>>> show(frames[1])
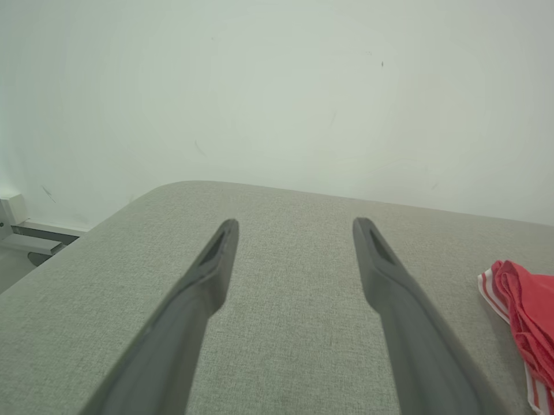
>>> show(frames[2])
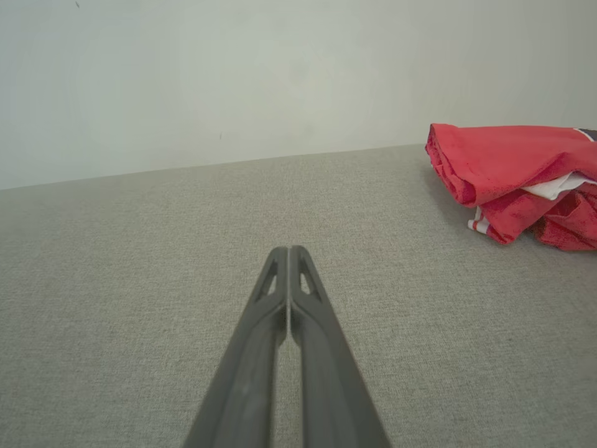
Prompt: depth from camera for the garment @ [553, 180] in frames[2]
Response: 0.216 m

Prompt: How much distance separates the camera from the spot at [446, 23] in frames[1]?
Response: 0.521 m

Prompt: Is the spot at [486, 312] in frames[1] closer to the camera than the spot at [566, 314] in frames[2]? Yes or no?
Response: no

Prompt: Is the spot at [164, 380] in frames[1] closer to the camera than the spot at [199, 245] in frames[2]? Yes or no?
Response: yes

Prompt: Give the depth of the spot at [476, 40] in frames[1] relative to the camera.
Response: 0.522 m

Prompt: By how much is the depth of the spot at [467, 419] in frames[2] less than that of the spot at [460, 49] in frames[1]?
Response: 0.387 m

